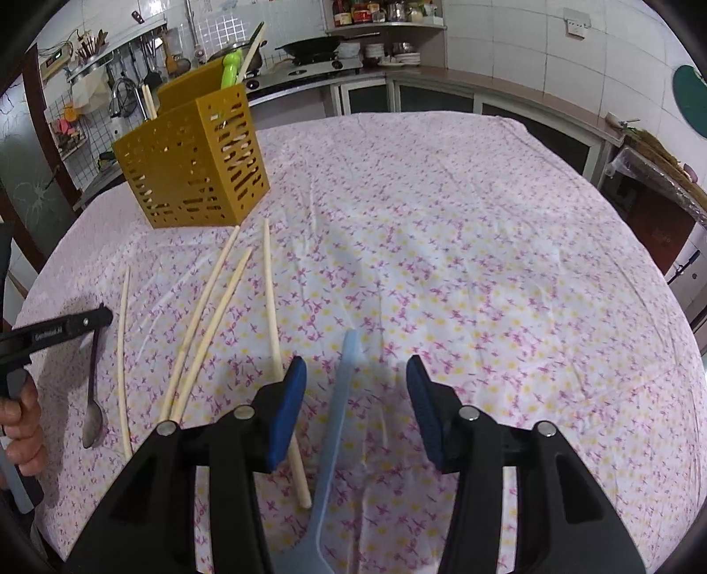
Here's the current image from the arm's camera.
How far from the pale blue plastic utensil near (338, 420) is the stove near (318, 67)? Answer in a sentence. As the crow flies, the stove near (318, 67) to the pale blue plastic utensil near (338, 420) is 134.3 cm.
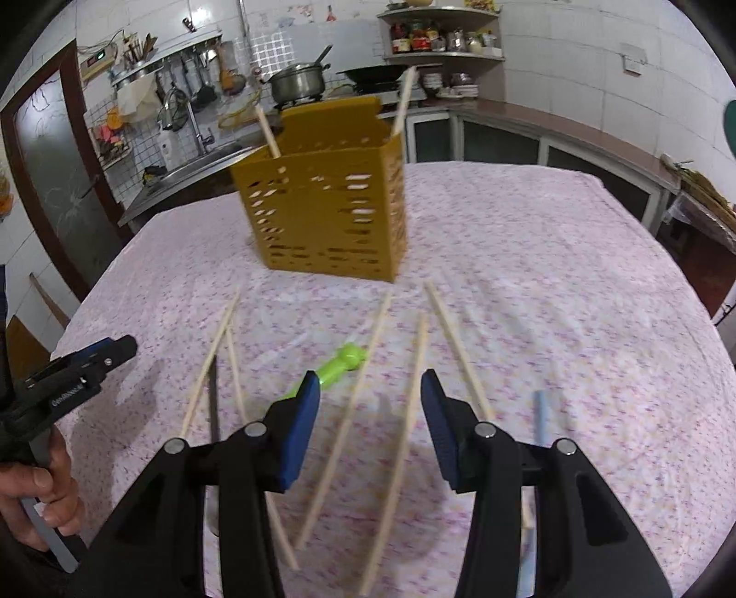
How far from the pale blue spoon near (541, 410) is the green-handled utensil near (342, 364)? Answer in a sentence. As the crow flies, the green-handled utensil near (342, 364) to the pale blue spoon near (541, 410) is 15.0 cm.
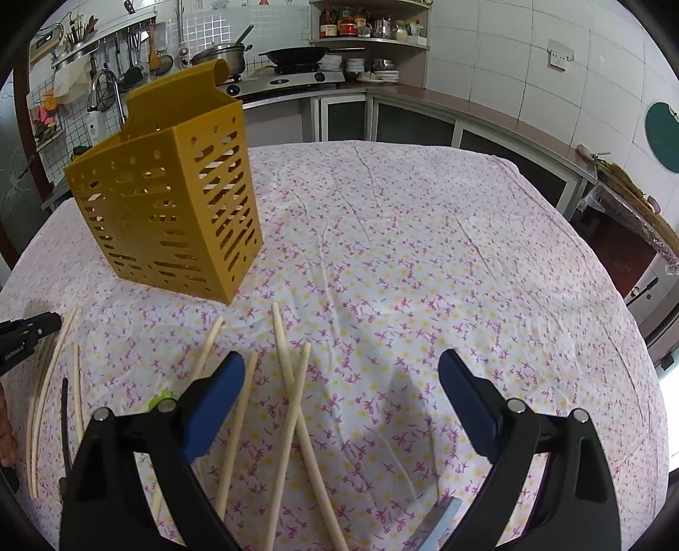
How far from the holder near (170, 204) is the spot at (204, 420)? Answer in a sentence. As the crow flies, the spot at (204, 420) to the holder near (170, 204) is 11.7 cm.
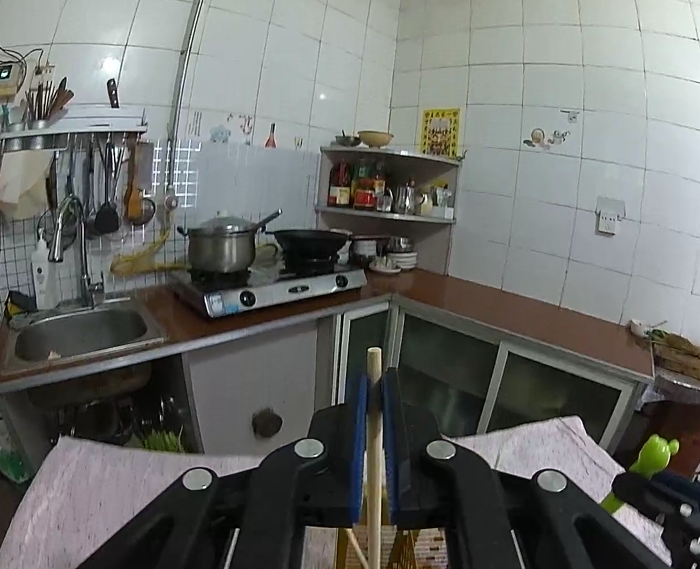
How far from the yellow-brown utensil holder near (419, 555) is the brown counter near (489, 300)? Answer in a sentence. As the crow flies, the brown counter near (489, 300) to the yellow-brown utensil holder near (419, 555) is 135.9 cm.
